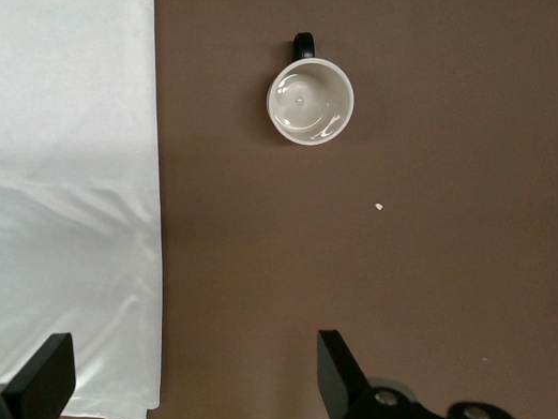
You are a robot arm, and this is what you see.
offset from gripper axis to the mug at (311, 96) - 12.8 centimetres to the right, then 13.3 centimetres up
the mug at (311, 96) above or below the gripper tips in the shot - above
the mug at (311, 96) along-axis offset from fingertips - 39.6 centimetres
